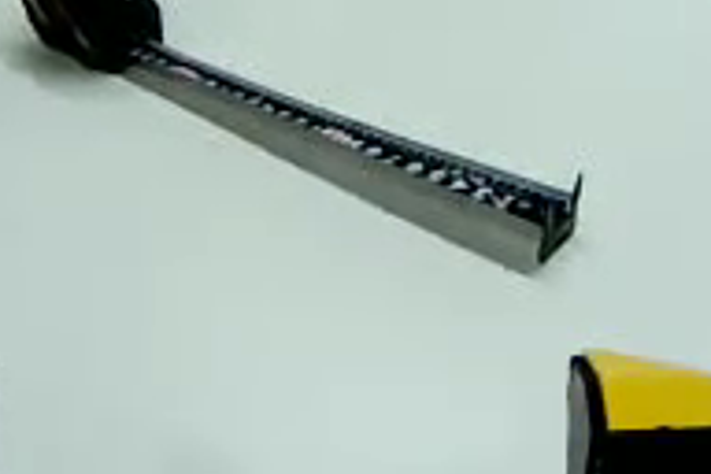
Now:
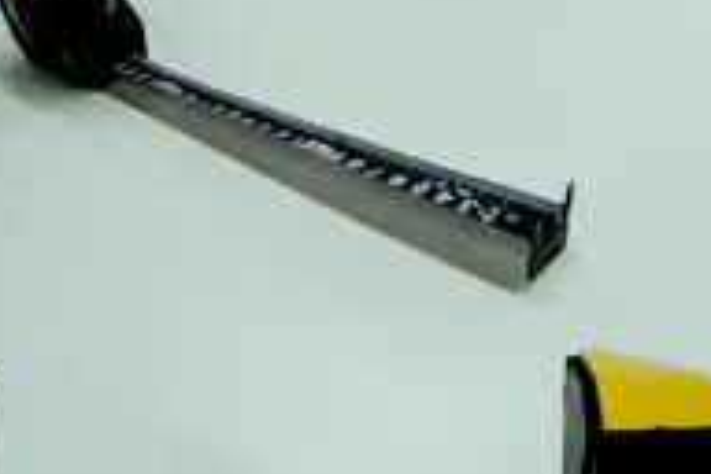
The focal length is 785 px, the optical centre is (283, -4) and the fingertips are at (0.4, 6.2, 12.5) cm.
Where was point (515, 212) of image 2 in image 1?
[527, 200]
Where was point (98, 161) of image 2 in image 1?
[112, 143]
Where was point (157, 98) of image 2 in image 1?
[174, 82]
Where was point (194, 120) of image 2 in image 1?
[211, 105]
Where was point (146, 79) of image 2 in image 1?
[163, 64]
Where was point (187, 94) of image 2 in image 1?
[205, 80]
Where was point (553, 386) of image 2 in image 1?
[557, 385]
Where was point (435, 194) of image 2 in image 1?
[450, 181]
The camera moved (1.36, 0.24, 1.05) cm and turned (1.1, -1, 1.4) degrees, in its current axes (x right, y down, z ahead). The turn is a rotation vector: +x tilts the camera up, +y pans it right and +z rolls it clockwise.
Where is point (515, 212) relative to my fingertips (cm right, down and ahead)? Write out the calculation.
Same point in image 1: (527, 200)
Lens distortion: significant, but it mostly cancels in the depth
Corrected for the turn = (527, 200) rotated by (-1.1, 1, -1.4) degrees = (549, 211)
Parallax in x = 549 − 515 = 34 px
Pixels from centre = 549 − 283 = 266 px
Depth = (focal length × move right − pixels from centre × move ahead) ÷ parallax = (785 × 1.36 − 266 × 1.05) ÷ 34 = (1067.6 − 279.3) ÷ 34 = 788.3 ÷ 34 = 23.2 cm
Right of the camera ≈ 7.3 cm
Down from the camera ≈ 6.8 cm
Offset = (right, down, depth) − fingertips = (7.3, 6.8, 23.2) − (0.4, 6.2, 12.5) = (6.9, 0.6, 10.7) cm
Would closing now pinch that exact spot? no
